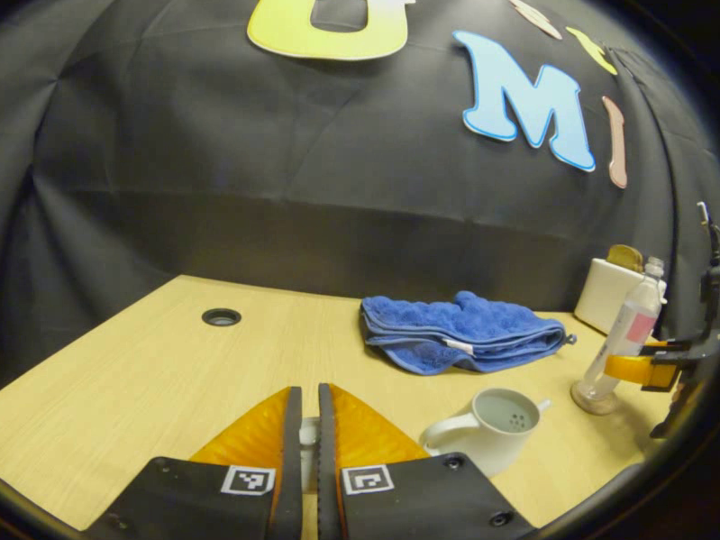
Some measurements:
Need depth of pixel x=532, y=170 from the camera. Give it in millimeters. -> 480 mm
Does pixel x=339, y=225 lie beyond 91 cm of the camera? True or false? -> False
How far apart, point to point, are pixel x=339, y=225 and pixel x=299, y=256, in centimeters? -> 9.6 cm
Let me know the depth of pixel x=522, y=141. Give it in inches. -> 18.1 in
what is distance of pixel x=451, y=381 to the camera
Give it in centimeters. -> 32.0 cm
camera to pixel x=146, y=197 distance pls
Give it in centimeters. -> 41.1 cm
